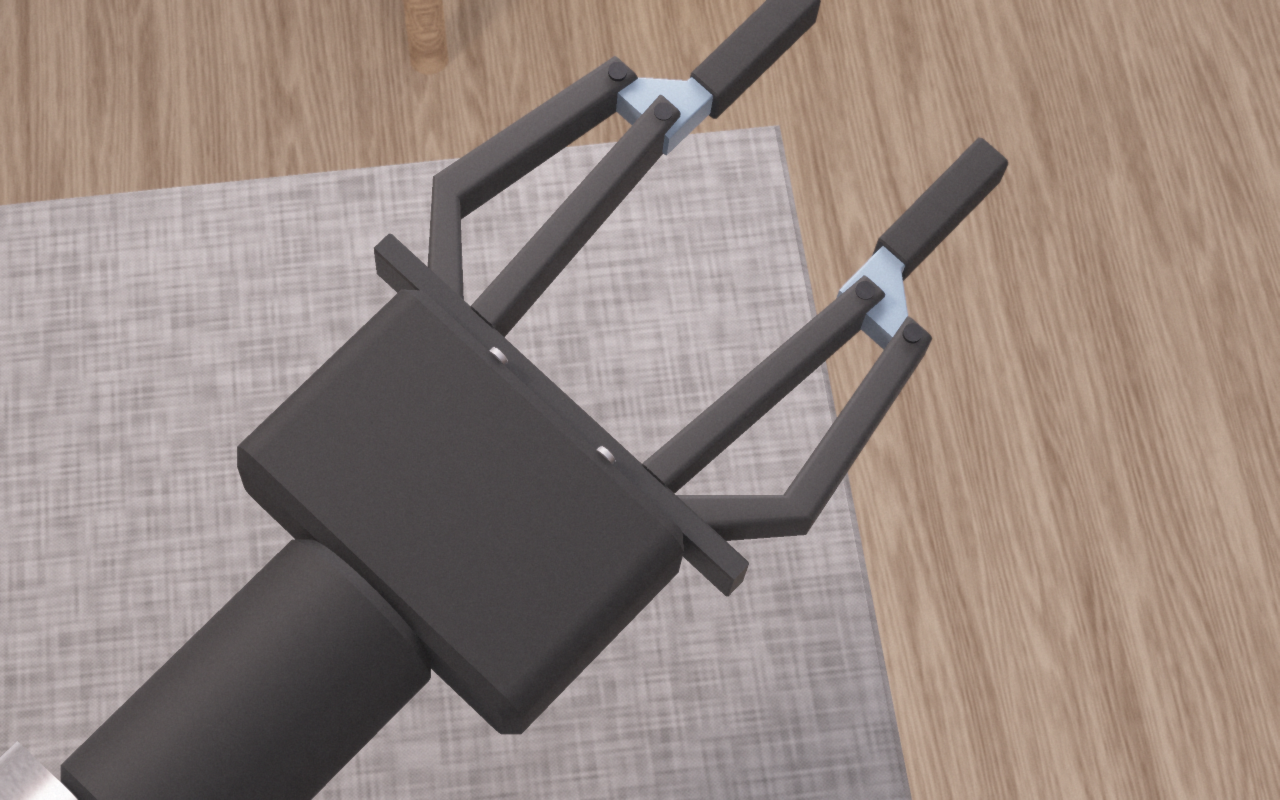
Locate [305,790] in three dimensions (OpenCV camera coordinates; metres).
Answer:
(-0.074, 0.086, 0.608)

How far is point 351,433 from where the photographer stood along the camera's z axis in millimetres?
623

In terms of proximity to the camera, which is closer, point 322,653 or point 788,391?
point 322,653

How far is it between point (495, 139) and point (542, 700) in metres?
0.135

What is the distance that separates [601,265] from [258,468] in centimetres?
21.2

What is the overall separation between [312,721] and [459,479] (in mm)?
64

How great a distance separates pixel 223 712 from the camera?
59.6 centimetres

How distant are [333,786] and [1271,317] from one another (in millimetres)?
1289

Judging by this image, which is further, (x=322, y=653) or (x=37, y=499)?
(x=37, y=499)

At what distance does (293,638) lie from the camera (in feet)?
1.975

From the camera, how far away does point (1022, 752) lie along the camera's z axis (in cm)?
171.5

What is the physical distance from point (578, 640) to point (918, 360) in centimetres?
10.6

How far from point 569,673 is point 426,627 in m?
0.034

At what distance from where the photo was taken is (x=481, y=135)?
198.4cm

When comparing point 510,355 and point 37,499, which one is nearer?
point 510,355

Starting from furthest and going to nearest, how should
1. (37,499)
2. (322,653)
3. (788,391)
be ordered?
(37,499)
(788,391)
(322,653)

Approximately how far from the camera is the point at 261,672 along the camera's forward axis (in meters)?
0.599

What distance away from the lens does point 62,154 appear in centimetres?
197.7

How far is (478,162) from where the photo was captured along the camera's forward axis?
65.3 cm

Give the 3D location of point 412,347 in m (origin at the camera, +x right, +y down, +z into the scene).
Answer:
(-0.052, -0.012, 0.630)

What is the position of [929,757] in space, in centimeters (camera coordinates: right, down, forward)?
(18.0, 22.2, 171.3)

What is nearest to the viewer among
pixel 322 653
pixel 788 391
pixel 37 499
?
pixel 322 653

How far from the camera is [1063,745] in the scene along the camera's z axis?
1.717 metres
